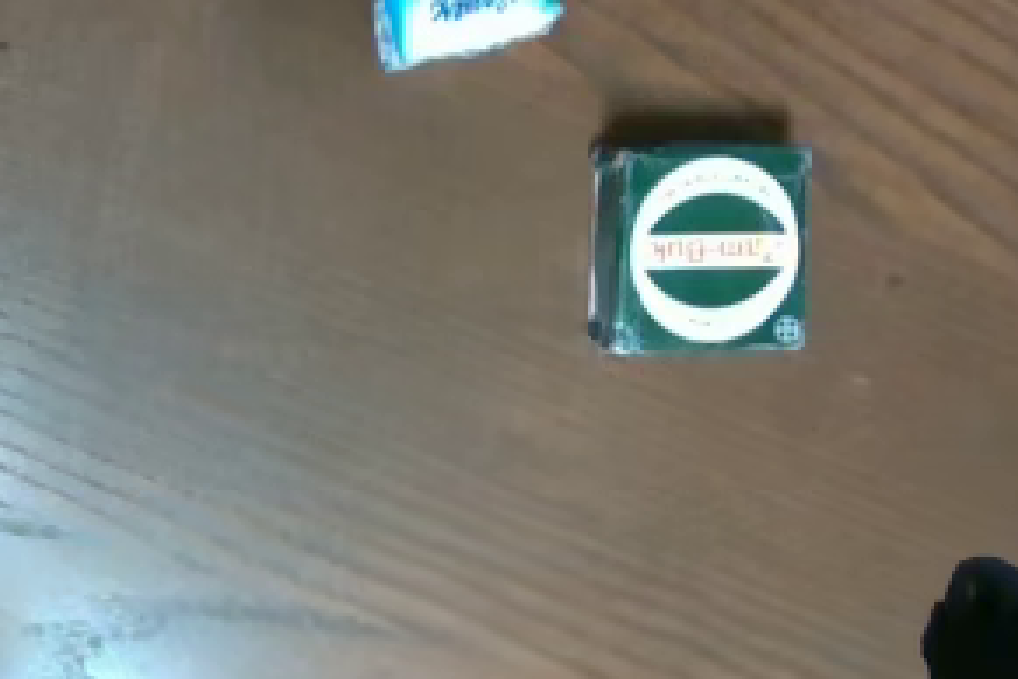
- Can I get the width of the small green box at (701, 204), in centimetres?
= 6.7
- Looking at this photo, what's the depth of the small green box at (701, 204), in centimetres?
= 34.2
